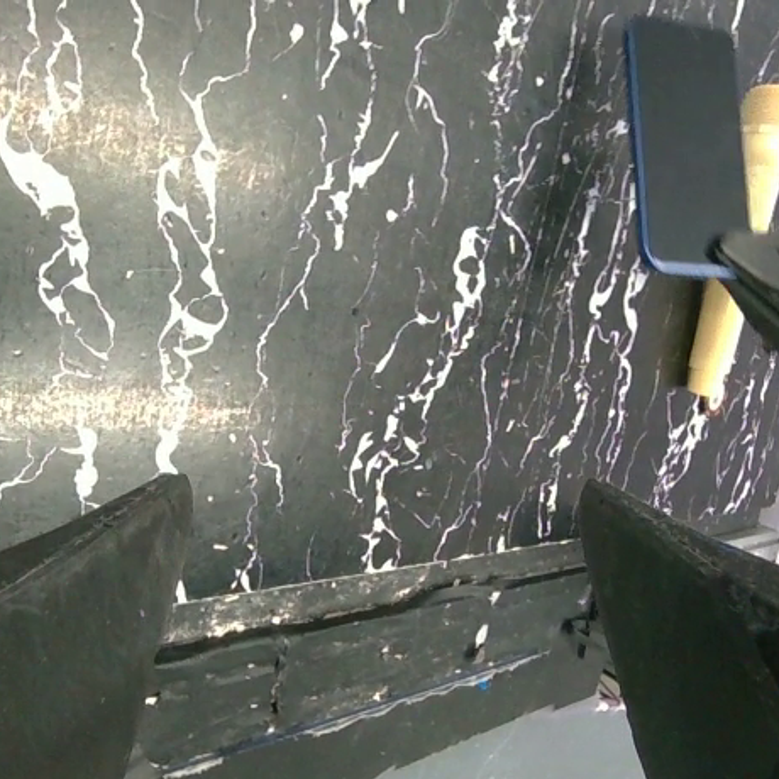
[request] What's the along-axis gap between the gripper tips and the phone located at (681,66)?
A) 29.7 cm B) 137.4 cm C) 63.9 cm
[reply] A)
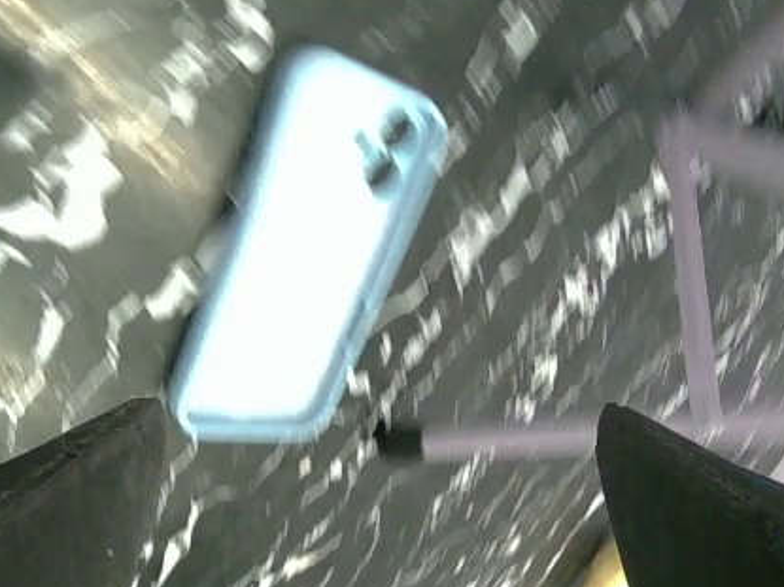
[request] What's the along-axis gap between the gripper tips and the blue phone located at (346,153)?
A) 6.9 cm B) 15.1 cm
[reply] B)
